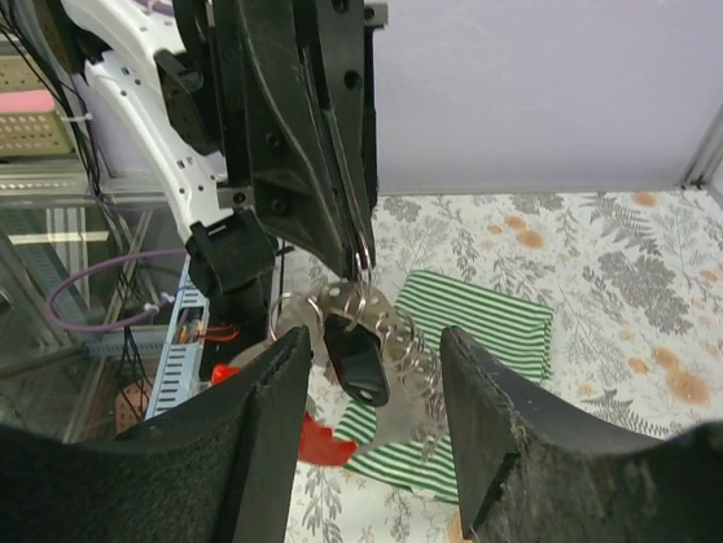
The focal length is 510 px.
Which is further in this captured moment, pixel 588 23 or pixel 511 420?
pixel 588 23

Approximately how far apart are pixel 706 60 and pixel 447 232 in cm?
47.5

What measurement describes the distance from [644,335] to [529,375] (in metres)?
0.182

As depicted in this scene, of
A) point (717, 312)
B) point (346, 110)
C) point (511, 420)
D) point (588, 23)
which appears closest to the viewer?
point (511, 420)

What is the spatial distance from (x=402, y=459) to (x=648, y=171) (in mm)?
712

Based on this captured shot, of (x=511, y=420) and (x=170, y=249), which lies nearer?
(x=511, y=420)

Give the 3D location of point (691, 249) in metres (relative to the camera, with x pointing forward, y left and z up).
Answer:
(0.728, -0.488, 0.033)

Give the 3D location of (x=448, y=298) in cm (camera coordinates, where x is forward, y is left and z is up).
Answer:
(63.3, -11.0, -3.4)

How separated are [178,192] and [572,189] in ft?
2.107

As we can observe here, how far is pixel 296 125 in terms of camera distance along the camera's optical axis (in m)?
0.193

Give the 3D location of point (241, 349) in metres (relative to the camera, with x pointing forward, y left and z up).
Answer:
(0.585, 0.137, -0.089)

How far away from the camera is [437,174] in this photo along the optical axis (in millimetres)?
868

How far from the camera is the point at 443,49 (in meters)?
0.718

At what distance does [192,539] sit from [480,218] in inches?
29.27

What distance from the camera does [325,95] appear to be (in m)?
0.202

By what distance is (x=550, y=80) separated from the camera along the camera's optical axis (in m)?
0.756

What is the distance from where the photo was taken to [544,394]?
9.2 cm

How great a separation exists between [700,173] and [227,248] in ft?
2.729

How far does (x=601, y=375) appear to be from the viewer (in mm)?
575

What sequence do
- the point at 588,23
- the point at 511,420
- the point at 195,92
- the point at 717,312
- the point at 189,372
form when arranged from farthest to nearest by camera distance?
the point at 588,23 → the point at 717,312 → the point at 189,372 → the point at 195,92 → the point at 511,420

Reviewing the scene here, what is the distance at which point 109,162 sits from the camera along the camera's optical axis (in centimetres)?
80.9

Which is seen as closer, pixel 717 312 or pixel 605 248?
pixel 717 312

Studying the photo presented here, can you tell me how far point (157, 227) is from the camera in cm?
79.7
